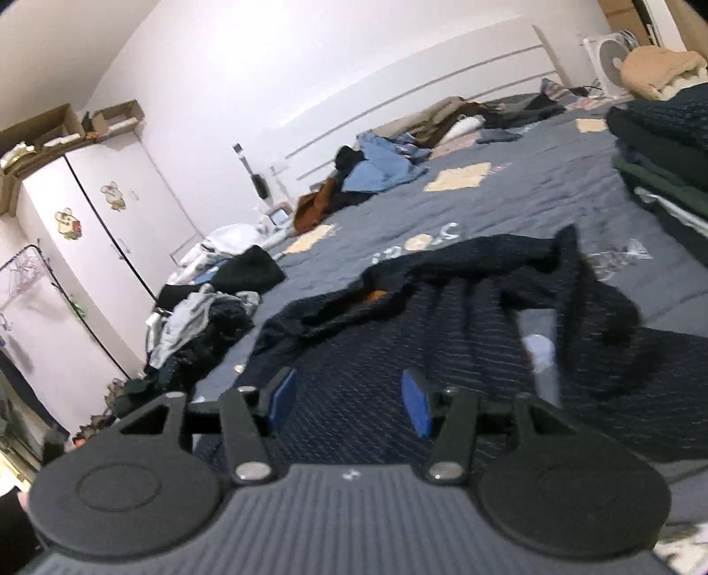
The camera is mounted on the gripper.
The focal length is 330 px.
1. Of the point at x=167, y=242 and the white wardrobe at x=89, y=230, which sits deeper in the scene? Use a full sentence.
Between the point at x=167, y=242 and the white wardrobe at x=89, y=230, the more distant from the lens is the point at x=167, y=242.
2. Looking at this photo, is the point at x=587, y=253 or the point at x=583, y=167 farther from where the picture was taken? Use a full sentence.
When the point at x=587, y=253 and the point at x=583, y=167 are compared by camera distance, the farther is the point at x=583, y=167.
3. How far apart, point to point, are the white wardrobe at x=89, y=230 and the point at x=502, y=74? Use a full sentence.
From the white wardrobe at x=89, y=230 to the point at x=502, y=74 it is 2.72 metres.
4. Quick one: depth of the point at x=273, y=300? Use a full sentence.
The camera depth at the point at x=273, y=300 is 0.79 metres.
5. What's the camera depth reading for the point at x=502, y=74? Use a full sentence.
From the lens, the point at x=502, y=74 is about 1.32 metres away.
